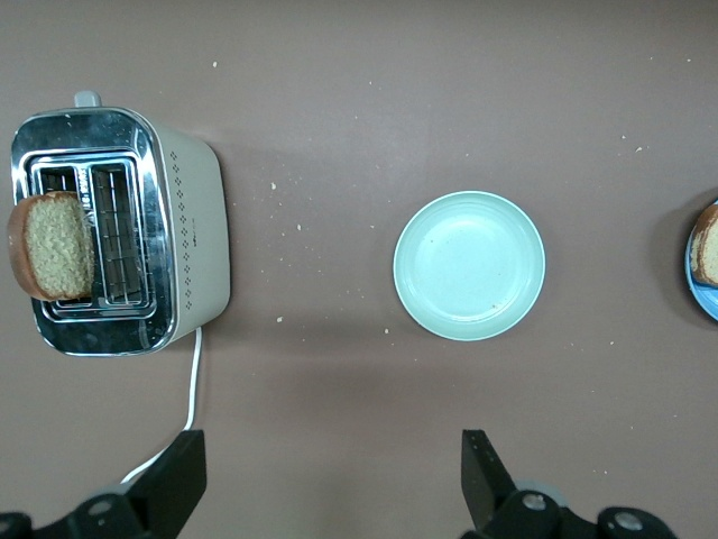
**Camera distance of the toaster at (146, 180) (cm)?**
Roughly 41.7 cm.

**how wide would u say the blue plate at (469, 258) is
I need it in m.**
Roughly 0.197 m.

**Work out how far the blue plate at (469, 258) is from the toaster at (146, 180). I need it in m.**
Roughly 0.397 m.

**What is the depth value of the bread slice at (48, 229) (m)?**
Roughly 0.408 m.

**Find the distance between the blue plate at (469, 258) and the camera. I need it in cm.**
Roughly 58.5 cm.

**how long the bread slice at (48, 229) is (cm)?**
Roughly 9.9 cm.

